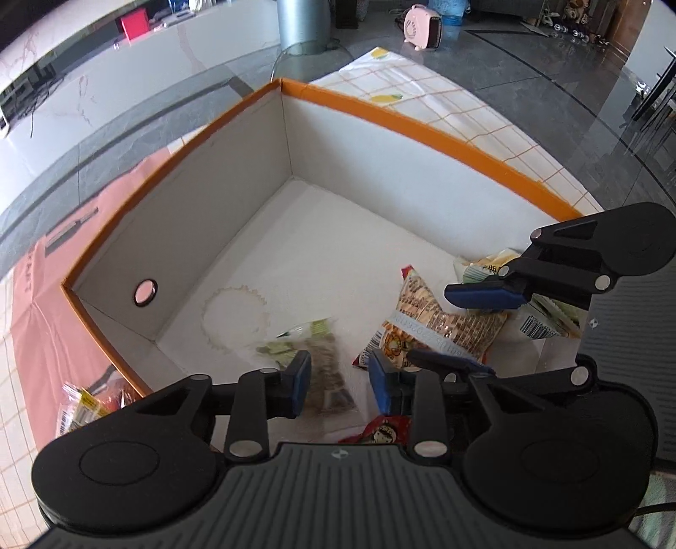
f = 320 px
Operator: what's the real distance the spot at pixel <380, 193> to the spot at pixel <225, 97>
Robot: 114.3 cm
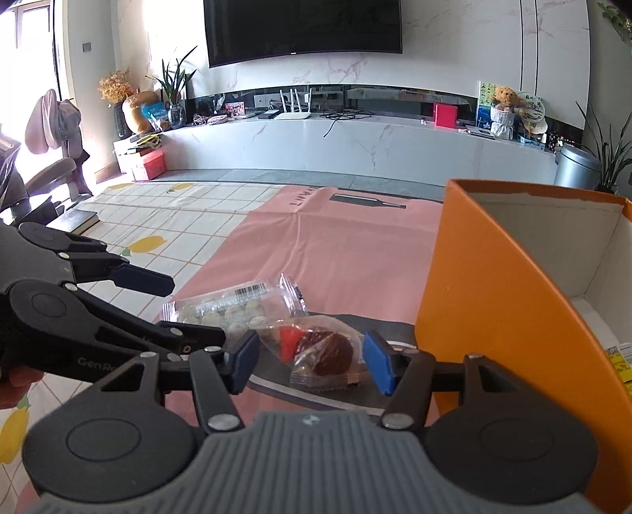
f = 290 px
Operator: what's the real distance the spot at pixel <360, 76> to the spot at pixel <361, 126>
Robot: 37.6 cm
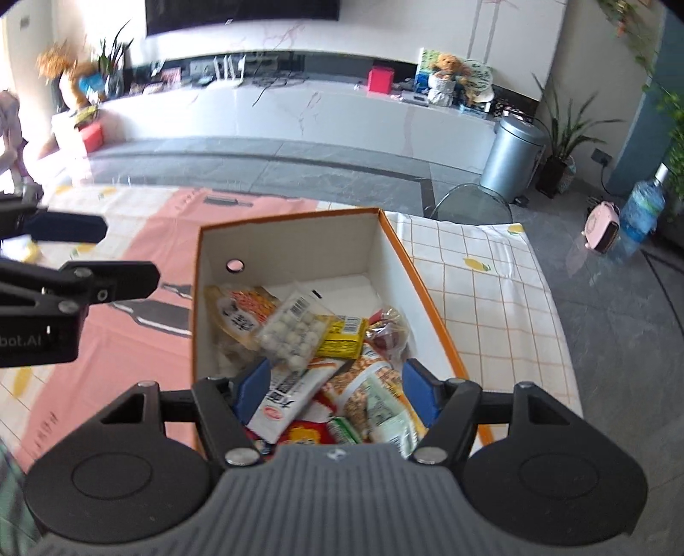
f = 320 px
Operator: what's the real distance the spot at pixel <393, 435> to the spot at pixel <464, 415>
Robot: 21.2 cm
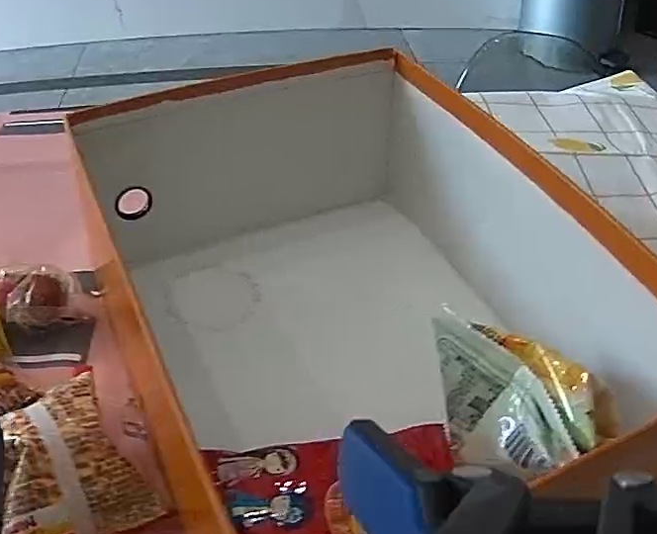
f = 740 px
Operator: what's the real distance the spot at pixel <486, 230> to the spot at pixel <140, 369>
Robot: 21.9 cm
